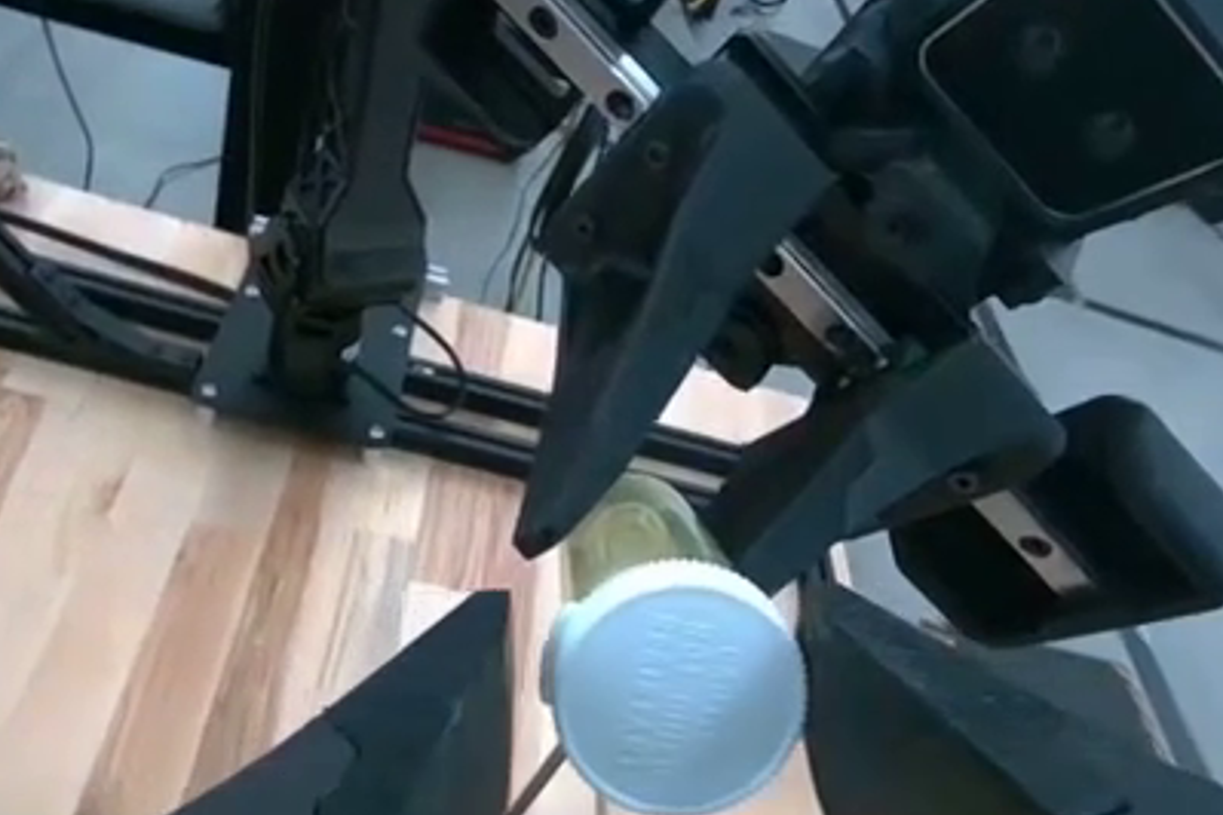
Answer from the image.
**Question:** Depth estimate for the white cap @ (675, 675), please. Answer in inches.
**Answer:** The white cap @ (675, 675) sits 4.1 inches from the camera.

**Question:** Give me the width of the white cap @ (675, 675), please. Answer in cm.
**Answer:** Edge to edge, the white cap @ (675, 675) spans 2.7 centimeters.

